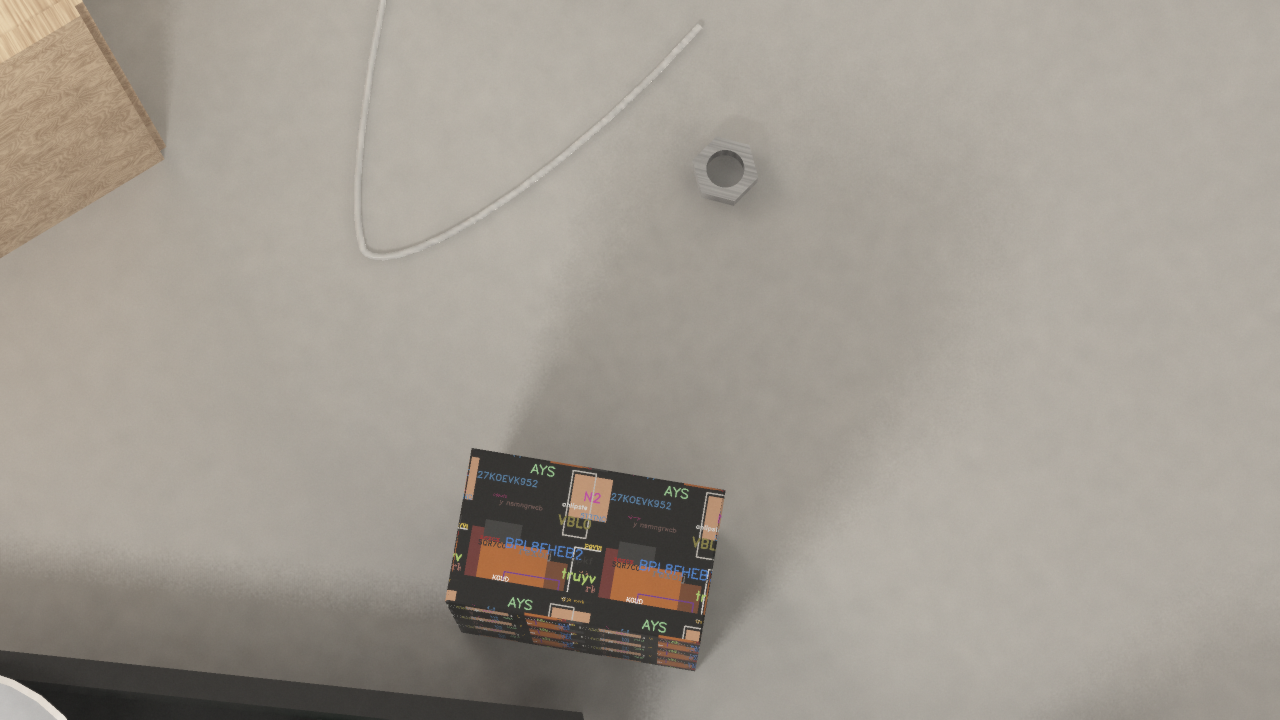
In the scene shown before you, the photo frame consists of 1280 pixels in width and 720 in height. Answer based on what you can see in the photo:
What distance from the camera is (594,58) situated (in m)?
2.08

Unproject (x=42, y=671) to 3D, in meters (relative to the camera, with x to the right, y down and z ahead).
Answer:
(-0.249, 0.130, 1.968)

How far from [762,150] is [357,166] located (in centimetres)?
17.7

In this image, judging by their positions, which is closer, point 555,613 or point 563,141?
point 555,613

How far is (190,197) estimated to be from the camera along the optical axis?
206.9cm

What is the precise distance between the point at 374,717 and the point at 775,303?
0.26 m

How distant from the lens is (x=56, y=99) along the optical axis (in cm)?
185.7

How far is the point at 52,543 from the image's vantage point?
205.0 cm

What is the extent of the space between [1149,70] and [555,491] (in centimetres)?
37.3

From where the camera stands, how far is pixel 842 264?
2.06 metres

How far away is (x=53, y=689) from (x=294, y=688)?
0.12 meters

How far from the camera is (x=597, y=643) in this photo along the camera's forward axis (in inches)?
77.45

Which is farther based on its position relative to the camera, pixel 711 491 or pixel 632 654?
pixel 632 654

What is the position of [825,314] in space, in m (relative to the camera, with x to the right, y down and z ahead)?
(0.081, -0.020, 2.063)

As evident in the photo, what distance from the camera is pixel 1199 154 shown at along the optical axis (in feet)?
6.80

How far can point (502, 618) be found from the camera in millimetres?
1912
